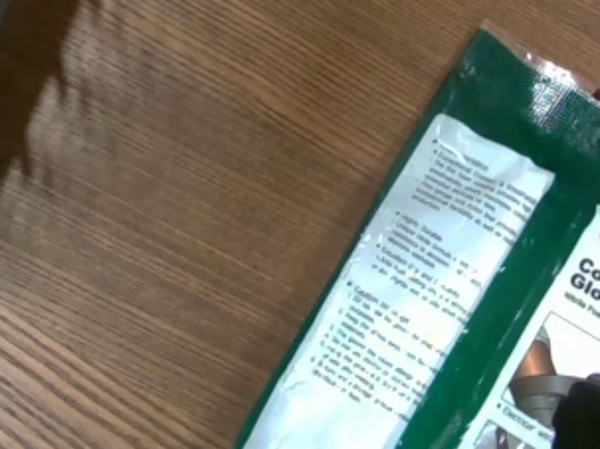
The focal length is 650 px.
Operator: Give the depth of the spot at 329,36 relative to the camera. Reply in plain English.
Robot: It's 0.269 m away.
Operator: Find the distance between the spot at 333,86 and the camera. Reply in plain English.
Robot: Around 0.269 m.
Operator: Please report the distance between the lens and the spot at 450,268. Reply in plain English.
Robot: Close to 0.256 m.
Operator: what is distance of the spot at 117,248 to the camera
Reply in plain English.
Robot: Somewhere near 0.256 m.
Operator: If I'm looking through this camera, how far away is the spot at 503,230? Reply in plain English.
Robot: That's 0.260 m.
